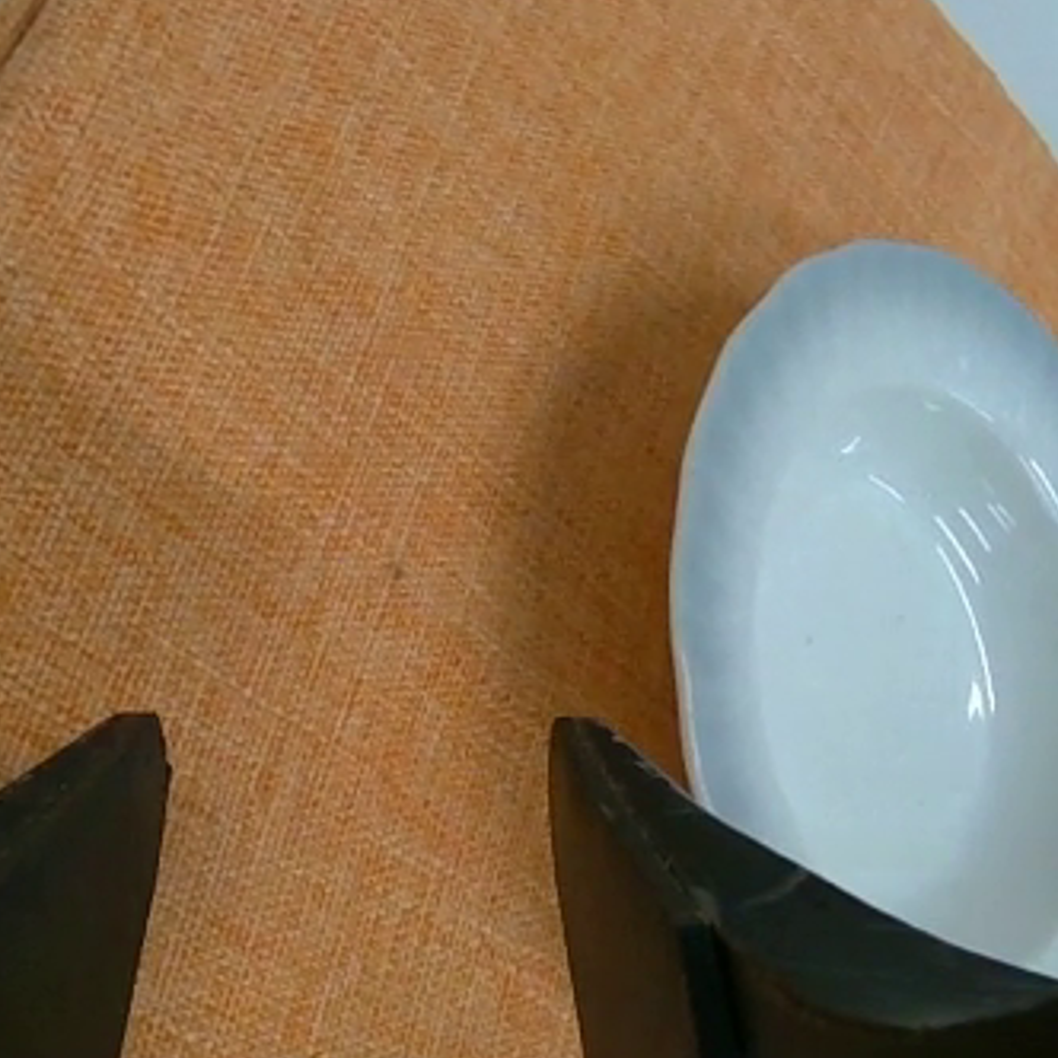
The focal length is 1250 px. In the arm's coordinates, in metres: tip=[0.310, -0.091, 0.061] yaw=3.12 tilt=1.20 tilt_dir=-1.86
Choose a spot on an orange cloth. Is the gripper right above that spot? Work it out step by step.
Orange cloth: pixel (234, 374)
Where the gripper would land: (211, 774)
Gap right in the picture ≈ 0.001 m
Gap up in the picture ≈ 0.063 m
Picture right, in the arm's axes = (cos(yaw), sin(yaw)) = (cos(3.12), sin(3.12)) = (-1.000, 0.022)
Picture up, in the arm's axes = (-sin(yaw), cos(yaw)) = (-0.022, -1.000)
Move = gap right × picture right + gap up × picture up = 0.001 × (-1.000, 0.022) + 0.063 × (-0.022, -1.000) = (-0.002, -0.063) m
New position = tip + move = (0.310, -0.091) + (-0.002, -0.063) = (0.308, -0.154) m
Distance to move = √((-0.002)² + (-0.063)²) = 0.063 m
Lined up (within 0.02 m)? 0.063 ≥ 0.02, so no
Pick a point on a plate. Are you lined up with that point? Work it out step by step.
Plate: pixel (935, 670)
Where the gripper would land: (211, 774)
Gap right in the picture ≈ 0.179 m
Gap up in the picture ≈ 0.032 m
Picture right, in the arm's axes = (cos(yaw), sin(yaw)) = (cos(3.12), sin(3.12)) = (-1.000, 0.022)
Picture up, in the arm's axes = (-sin(yaw), cos(yaw)) = (-0.022, -1.000)
Move = gap right × picture right + gap up × picture up = 0.179 × (-1.000, 0.022) + 0.032 × (-0.022, -1.000) = (-0.180, -0.028) m
New position = tip + move = (0.310, -0.091) + (-0.180, -0.028) = (0.130, -0.119) m
Distance to move = √((-0.180)² + (-0.028)²) = 0.182 m
Lined up (within 0.02 m)? 0.182 ≥ 0.02, so no
